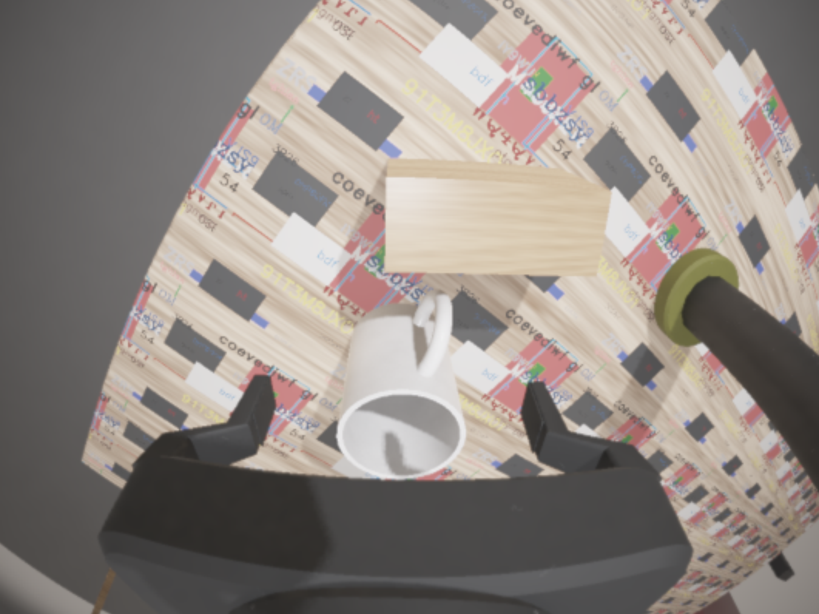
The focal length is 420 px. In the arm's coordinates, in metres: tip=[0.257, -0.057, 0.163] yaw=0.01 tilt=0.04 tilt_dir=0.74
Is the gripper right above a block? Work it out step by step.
Block: pixel (492, 219)
Going straight down, the gripper lands at: (395, 239)
Offset right in the picture ≈ 0.047 m
Offset up in the picture ≈ 0.037 m
Picture right, in the arm's axes = (cos(yaw), sin(yaw)) = (cos(0.01), sin(0.01)) = (1.000, 0.010)
Picture up, in the arm's axes = (-sin(yaw), cos(yaw)) = (-0.010, 1.000)
Move = offset right × picture right + offset up × picture up = 0.047 × (1.000, 0.010) + 0.037 × (-0.010, 1.000) = (0.047, 0.037) m
New position = tip + move = (0.257, -0.057) + (0.047, 0.037) = (0.304, -0.020) m
Distance to move = √(0.047² + 0.037²) = 0.060 m
Lined up (within 0.02 m)? 0.060 ≥ 0.02, so no
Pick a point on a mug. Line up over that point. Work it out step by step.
Mug: pixel (395, 367)
Going straight down, the gripper lands at: (395, 239)
Offset right in the picture ≈ 0.000 m
Offset up in the picture ≈ -0.050 m
Picture right, in the arm's axes = (cos(yaw), sin(yaw)) = (cos(0.01), sin(0.01)) = (1.000, 0.010)
Picture up, in the arm's axes = (-sin(yaw), cos(yaw)) = (-0.010, 1.000)
Move = offset right × picture right + offset up × picture up = 0.000 × (1.000, 0.010) + (-0.050) × (-0.010, 1.000) = (0.001, -0.050) m
New position = tip + move = (0.257, -0.057) + (0.001, -0.050) = (0.258, -0.107) m
Distance to move = √(0.001² + (-0.050)²) = 0.050 m
Lined up to begin with (within 0.02 m)? 0.050 ≥ 0.02, so no
